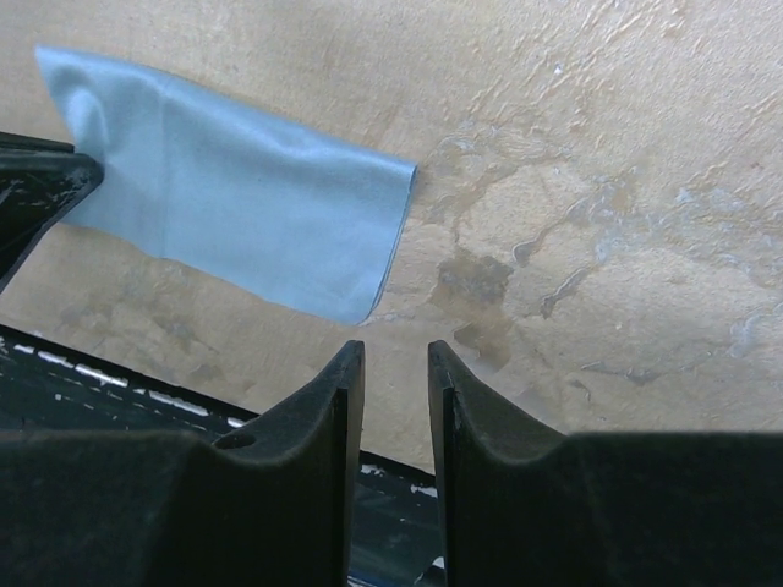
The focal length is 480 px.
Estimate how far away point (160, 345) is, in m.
0.207
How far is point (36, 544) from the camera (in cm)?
3.0
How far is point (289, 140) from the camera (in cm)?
16.3
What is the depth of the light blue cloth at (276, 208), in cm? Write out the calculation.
True size ≈ 12.9 cm
Endpoints: (72, 133), (393, 251)
Size in pixels = √((393 − 72)² + (251 − 133)²) = 342 px
Distance from the camera = focal length × true size ÷ size in pixels = 480 × 12.9 ÷ 342 = 18.1 cm
